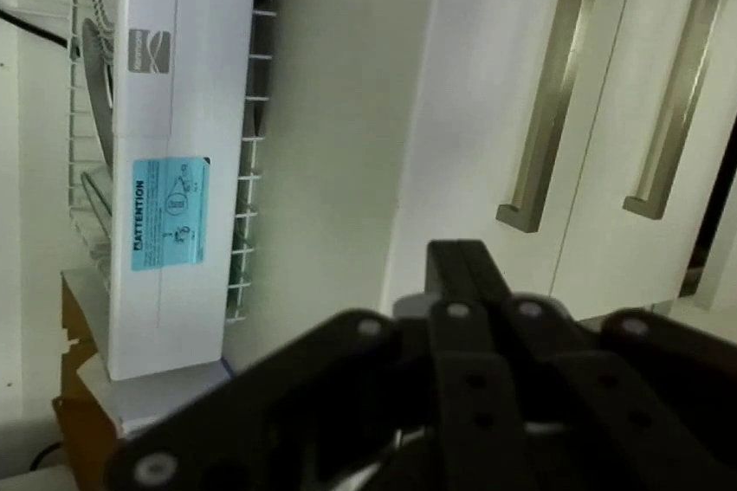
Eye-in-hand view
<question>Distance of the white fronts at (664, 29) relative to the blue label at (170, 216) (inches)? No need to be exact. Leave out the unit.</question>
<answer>17</answer>
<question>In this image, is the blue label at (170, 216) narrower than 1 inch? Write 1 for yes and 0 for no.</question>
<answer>0</answer>
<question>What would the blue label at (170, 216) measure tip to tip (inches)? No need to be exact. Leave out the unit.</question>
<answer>4</answer>
